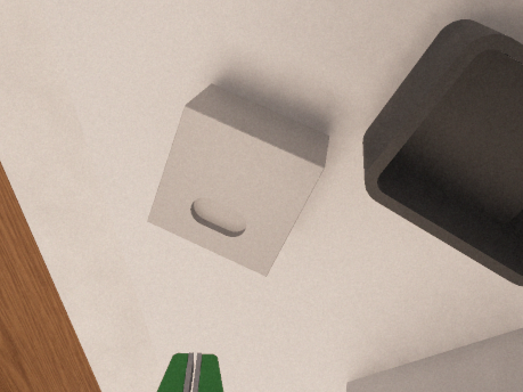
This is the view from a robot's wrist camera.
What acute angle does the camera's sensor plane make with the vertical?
61°

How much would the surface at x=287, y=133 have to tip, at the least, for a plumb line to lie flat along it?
0°

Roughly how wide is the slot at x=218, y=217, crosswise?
0.02 meters

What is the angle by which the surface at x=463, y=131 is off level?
0°

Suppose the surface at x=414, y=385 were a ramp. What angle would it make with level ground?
90°

